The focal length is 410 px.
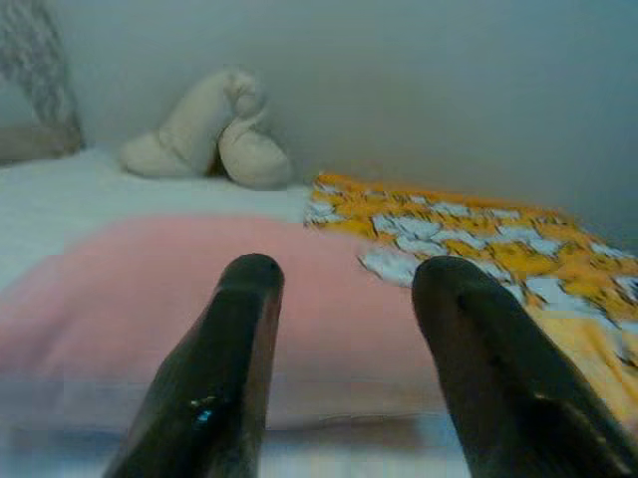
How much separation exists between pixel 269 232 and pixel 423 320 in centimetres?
25.6

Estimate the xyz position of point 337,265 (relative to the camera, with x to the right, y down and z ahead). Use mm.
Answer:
(13, 23, 322)

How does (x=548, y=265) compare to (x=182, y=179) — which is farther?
(x=182, y=179)

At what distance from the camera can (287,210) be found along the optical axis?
931mm

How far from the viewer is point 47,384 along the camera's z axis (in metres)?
0.241

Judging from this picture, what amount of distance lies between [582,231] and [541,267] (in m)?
0.385

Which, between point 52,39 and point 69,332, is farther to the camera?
point 52,39

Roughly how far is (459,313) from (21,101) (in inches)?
52.24

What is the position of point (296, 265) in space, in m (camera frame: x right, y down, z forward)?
(-0.018, 0.022, 0.311)

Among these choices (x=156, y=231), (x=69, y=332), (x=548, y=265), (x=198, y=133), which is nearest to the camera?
(x=69, y=332)

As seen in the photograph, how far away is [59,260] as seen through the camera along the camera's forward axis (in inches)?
11.64

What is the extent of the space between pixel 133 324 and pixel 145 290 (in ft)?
0.079

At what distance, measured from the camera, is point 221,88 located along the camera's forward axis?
3.485 feet

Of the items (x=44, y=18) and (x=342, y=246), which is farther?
(x=44, y=18)

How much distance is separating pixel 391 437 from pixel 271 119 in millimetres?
1031

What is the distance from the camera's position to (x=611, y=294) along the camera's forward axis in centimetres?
66.1

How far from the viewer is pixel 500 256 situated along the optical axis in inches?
30.82

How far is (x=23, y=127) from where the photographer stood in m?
1.068

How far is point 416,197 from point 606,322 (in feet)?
2.090

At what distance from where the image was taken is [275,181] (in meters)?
1.092

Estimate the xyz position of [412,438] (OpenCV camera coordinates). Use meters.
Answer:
(0.073, 0.162, 0.328)

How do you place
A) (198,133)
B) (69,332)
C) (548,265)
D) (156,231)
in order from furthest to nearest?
(198,133) → (548,265) → (156,231) → (69,332)

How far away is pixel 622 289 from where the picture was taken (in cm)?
68.6
